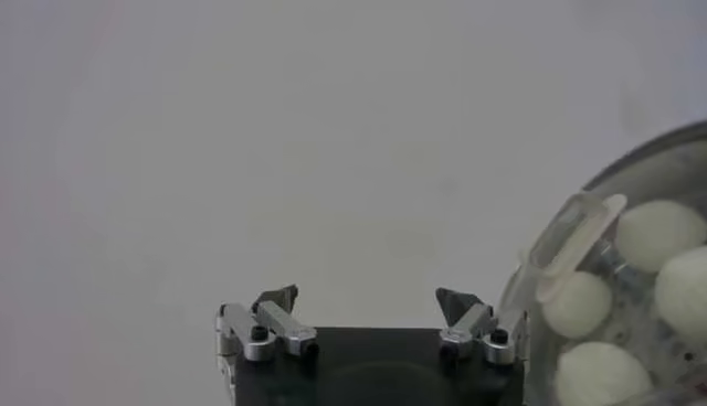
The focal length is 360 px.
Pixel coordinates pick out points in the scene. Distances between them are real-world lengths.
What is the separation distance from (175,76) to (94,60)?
128 mm

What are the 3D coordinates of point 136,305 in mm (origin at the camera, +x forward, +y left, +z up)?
(627, 381, -175)

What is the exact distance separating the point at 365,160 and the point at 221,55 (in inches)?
11.99

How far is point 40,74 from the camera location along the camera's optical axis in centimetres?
59.3

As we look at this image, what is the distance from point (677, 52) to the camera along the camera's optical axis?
23.86 inches

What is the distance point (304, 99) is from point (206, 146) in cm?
18.6

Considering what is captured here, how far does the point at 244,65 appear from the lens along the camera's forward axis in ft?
2.03

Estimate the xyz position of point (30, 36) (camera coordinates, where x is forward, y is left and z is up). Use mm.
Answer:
(582, 525, 271)

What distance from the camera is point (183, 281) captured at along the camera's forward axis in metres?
0.63

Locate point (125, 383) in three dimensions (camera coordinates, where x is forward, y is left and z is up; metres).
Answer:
(0.621, 0.397, -0.309)

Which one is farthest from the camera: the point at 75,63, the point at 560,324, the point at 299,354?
the point at 75,63

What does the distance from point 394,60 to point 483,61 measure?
0.499 ft

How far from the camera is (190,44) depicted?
0.62 metres

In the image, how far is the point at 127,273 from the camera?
62.0cm

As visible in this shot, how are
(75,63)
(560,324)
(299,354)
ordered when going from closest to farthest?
1. (299,354)
2. (560,324)
3. (75,63)

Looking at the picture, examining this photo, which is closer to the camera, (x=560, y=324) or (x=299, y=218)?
(x=560, y=324)

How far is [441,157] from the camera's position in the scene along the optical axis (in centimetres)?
62.5

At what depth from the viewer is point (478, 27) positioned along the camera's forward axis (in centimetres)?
61.7

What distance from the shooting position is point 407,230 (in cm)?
62.4

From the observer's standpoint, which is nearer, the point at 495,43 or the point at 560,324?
the point at 560,324

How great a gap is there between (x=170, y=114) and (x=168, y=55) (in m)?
0.10

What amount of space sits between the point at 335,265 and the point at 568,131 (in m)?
0.46

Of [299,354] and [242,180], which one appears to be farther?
[242,180]
